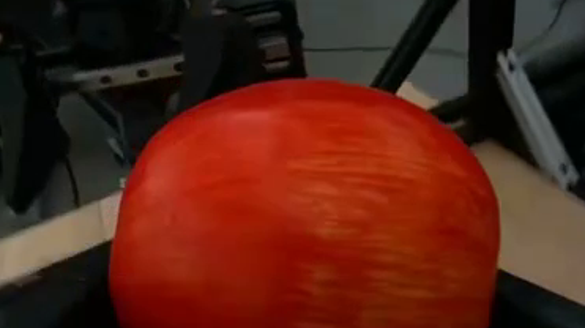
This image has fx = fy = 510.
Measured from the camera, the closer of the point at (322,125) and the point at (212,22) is the point at (322,125).
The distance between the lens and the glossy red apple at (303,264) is 2.6 inches.
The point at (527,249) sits 19.6 inches from the camera.
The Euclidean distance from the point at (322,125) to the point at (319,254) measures 0.7 inches.
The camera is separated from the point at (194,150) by 2.9 inches.
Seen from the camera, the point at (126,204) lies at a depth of 3.1 inches.
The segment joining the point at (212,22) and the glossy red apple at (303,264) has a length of 7.4 inches.
